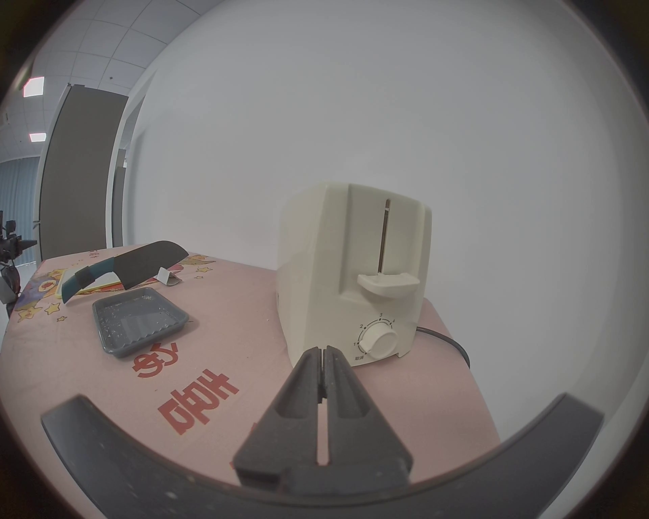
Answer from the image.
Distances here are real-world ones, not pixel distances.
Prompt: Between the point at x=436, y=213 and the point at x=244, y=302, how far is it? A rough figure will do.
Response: Straight line: 39 centimeters.

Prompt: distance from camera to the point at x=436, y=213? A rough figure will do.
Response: I'd say 31 centimeters.

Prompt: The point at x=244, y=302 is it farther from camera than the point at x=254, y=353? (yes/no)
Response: yes

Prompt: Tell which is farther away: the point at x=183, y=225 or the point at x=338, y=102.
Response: That's the point at x=183, y=225.

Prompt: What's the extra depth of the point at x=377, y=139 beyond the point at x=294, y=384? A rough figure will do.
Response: Depth difference is 26 centimeters.

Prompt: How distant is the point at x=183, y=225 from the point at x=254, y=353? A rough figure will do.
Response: My estimate is 68 centimeters.

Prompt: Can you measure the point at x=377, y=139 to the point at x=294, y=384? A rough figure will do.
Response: ~43 centimeters

